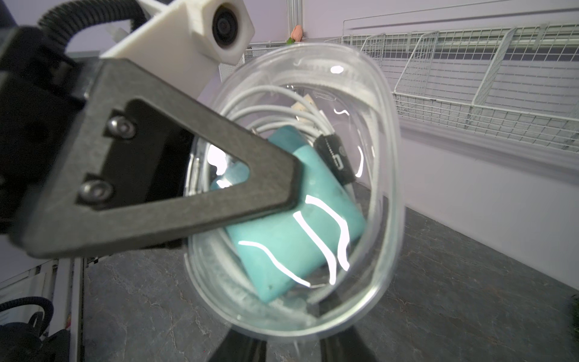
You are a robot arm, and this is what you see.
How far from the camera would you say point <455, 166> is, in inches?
19.0
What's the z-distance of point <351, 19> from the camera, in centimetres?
53.2
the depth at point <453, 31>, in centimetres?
39.1
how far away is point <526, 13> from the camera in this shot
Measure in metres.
0.321
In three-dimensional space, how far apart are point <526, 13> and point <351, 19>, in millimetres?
334
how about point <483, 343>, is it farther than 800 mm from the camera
Nope
